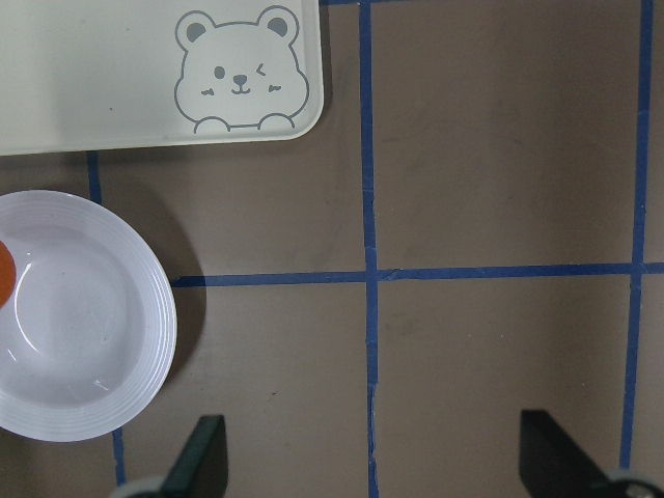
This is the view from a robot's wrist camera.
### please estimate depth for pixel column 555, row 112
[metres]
Maybe 0.410 metres.

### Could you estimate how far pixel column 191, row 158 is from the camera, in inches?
Maybe 16.6 inches.

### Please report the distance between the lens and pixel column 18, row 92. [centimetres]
Maybe 41.4 centimetres.

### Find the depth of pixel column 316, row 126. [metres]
Maybe 0.416 metres.

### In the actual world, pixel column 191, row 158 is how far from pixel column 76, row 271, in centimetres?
The distance is about 14.6 centimetres.

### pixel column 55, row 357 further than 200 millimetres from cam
Yes.

